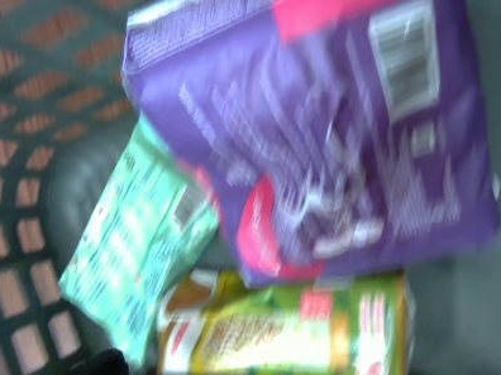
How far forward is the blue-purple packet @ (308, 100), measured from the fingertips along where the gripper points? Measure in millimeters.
69 mm.
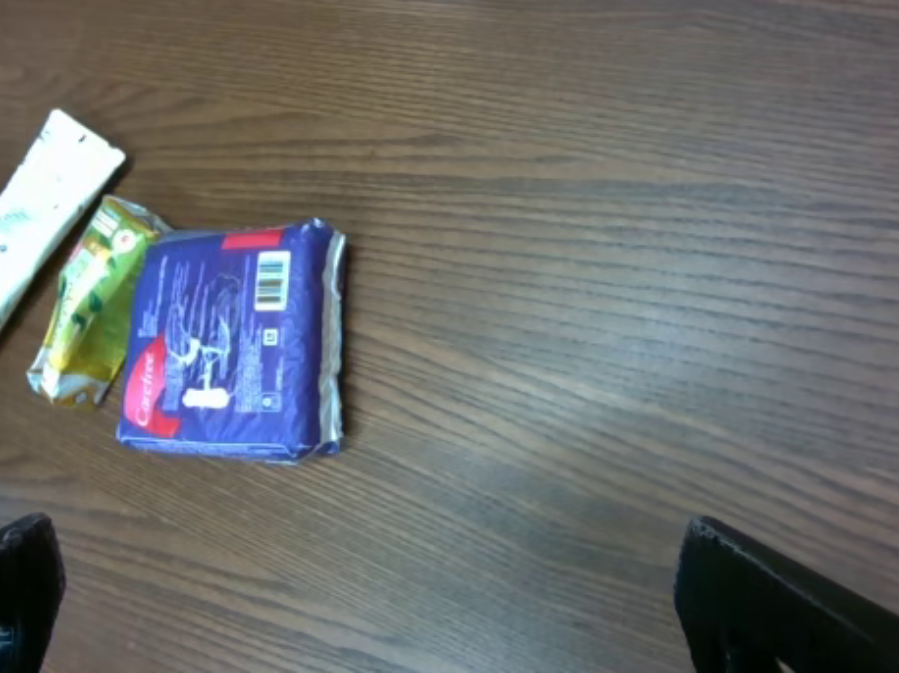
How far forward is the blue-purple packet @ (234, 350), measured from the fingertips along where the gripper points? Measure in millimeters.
231 mm.
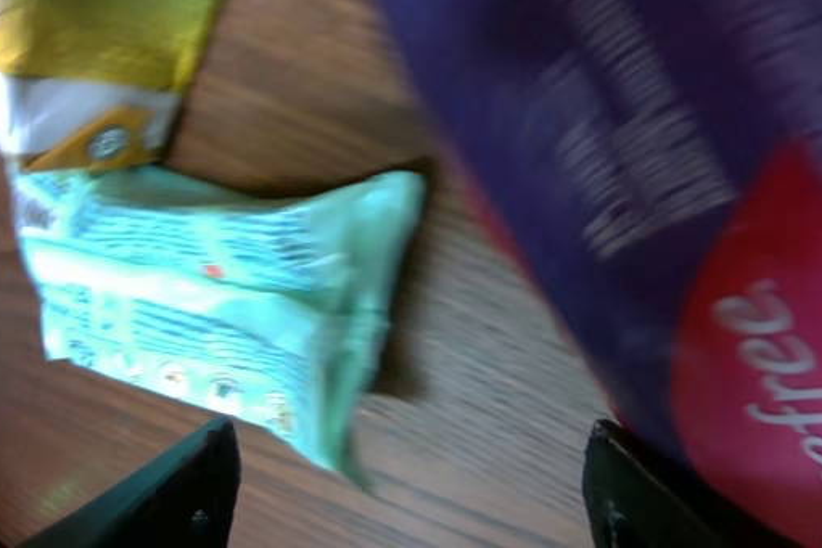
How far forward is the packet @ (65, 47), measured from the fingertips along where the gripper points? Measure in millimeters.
42 mm.
